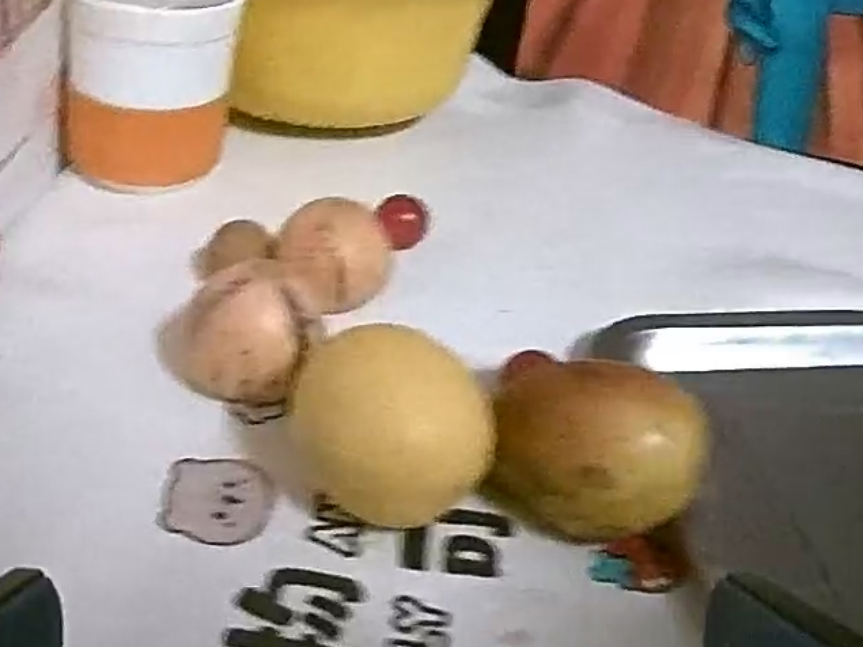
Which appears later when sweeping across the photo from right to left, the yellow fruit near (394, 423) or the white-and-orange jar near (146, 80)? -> the white-and-orange jar
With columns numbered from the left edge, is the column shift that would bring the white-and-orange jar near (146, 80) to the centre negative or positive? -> positive
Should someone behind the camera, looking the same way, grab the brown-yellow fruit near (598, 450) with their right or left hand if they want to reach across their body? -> left
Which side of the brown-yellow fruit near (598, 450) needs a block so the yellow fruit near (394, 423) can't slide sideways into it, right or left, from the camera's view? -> left
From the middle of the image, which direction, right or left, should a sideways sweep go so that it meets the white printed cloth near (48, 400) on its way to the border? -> left
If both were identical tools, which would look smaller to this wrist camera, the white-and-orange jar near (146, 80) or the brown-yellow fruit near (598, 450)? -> the white-and-orange jar
